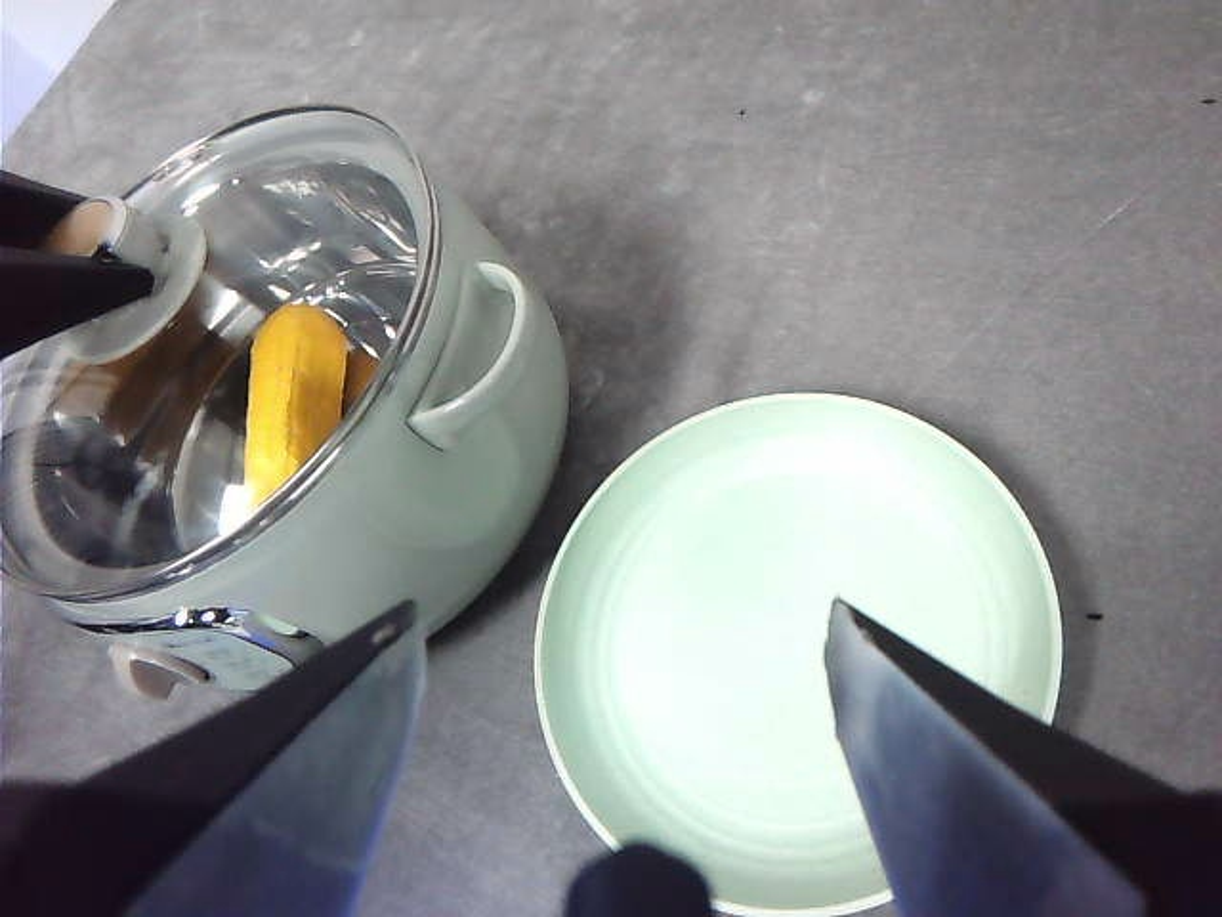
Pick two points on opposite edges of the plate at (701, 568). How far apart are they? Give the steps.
Actual size ≈ 20.2 cm
Edge pixels: (608, 843), (963, 449)
Size in pixels = √((963 − 608)² + (843 − 449)²) = 530 px
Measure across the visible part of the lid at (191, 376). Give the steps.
Actual size ≈ 24.3 cm
Edge pixels: (35, 588), (381, 122)
Size in pixels = √((381 − 35)² + (588 − 122)²) = 580 px
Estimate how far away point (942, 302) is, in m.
0.396
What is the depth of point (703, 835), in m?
0.327
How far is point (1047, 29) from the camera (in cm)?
44.3
